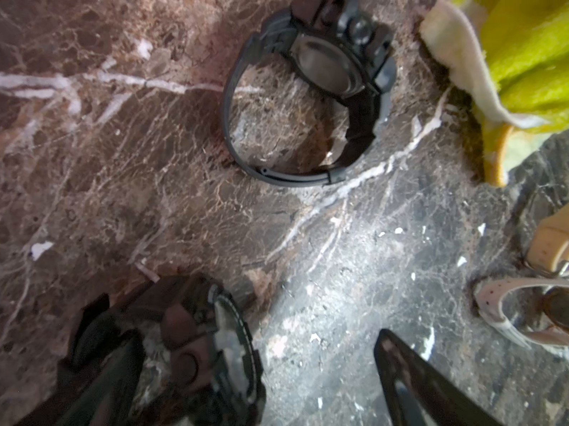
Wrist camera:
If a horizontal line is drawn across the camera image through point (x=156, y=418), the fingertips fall above it.
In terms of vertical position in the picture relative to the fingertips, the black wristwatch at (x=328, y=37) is further up.
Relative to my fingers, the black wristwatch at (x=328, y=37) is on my right.
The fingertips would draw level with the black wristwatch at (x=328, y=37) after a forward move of 5.3 cm.
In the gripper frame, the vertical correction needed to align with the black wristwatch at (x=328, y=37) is 10.1 cm up.
